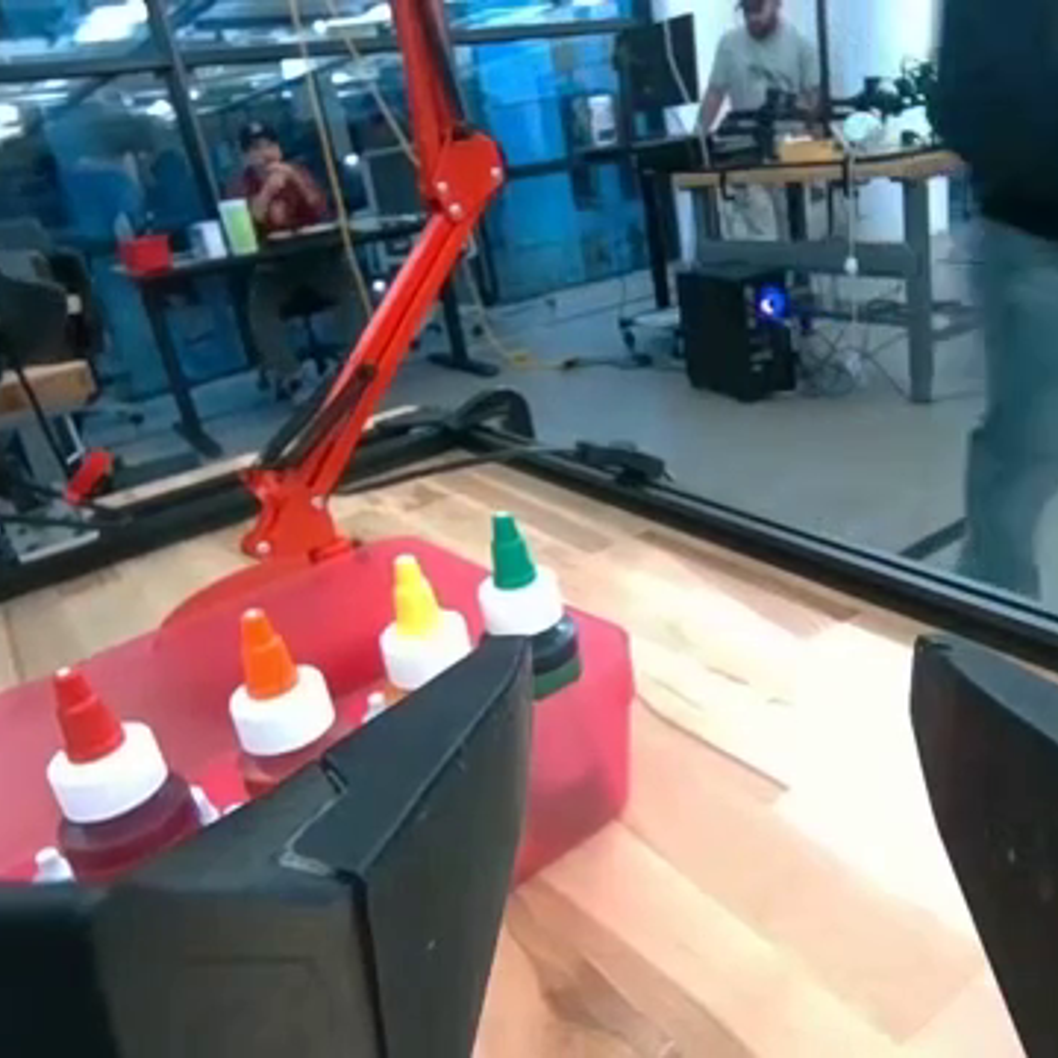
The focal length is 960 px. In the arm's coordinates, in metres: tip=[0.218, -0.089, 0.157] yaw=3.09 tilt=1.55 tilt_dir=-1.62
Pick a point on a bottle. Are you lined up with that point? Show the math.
Bottle: pixel (130, 803)
Spot straight below the gripper: below the picture
Offset right in the picture ≈ -0.167 m
Offset up in the picture ≈ 0.117 m
Picture right, in the arm's axes = (cos(yaw), sin(yaw)) = (cos(3.09), sin(3.09)) = (-0.999, 0.052)
Picture up, in the arm's axes = (-sin(yaw), cos(yaw)) = (-0.052, -0.999)
Move = offset right × picture right + offset up × picture up = -0.167 × (-0.999, 0.052) + 0.117 × (-0.052, -0.999) = (0.161, -0.126) m
New position = tip + move = (0.218, -0.089) + (0.161, -0.126) = (0.379, -0.215) m
Length of the move = √(0.161² + (-0.126)²) = 0.204 m
Lined up (within 0.02 m)? 0.204 ≥ 0.02, so no
